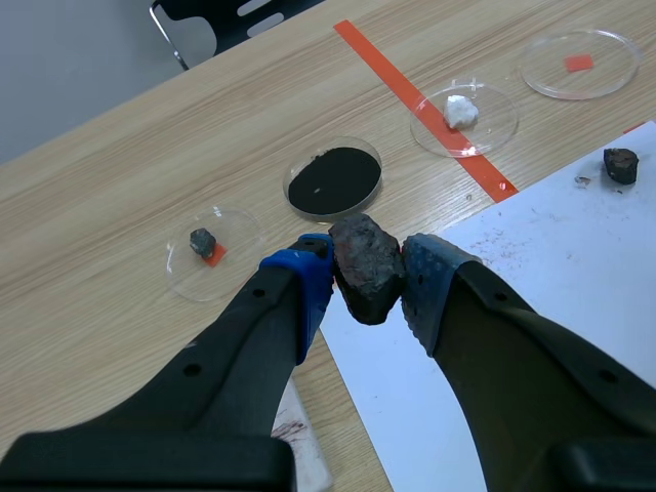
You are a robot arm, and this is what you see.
* **camera depth of the mineral at (364,261):** 0.114 m
* **distance from the spot at (91,342) to the mineral at (364,261):** 0.302 m
* **the spot at (84,267)–the spot at (49,152) distance:** 0.211 m
